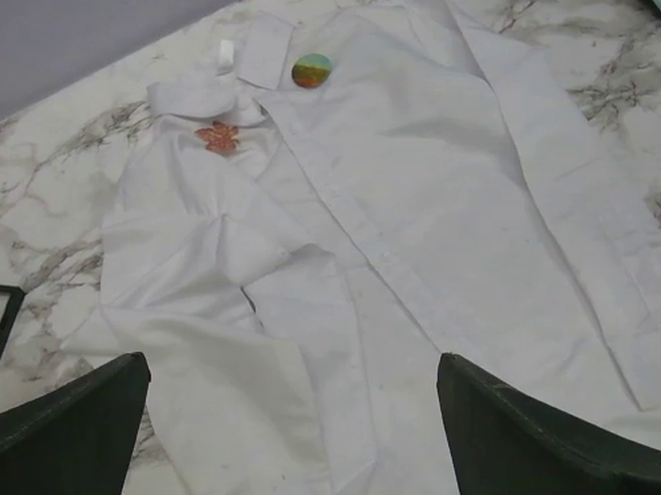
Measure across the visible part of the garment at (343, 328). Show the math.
Actual size ≈ 48.3 cm
Edges: (172, 462), (594, 135)
Size in pixels = √((594 − 172)² + (462 − 135)²) = 534 px
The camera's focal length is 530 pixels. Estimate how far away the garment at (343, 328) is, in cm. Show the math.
Distance = focal length × actual size ÷ size in pixels = 530 × 48.3 ÷ 534 = 47.9 cm
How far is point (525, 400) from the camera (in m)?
0.105
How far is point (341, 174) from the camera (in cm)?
52.1
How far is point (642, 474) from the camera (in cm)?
6.5
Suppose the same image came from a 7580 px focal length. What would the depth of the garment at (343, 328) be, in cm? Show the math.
Distance = focal length × actual size ÷ size in pixels = 7580 × 48.3 ÷ 534 = 685.6 cm
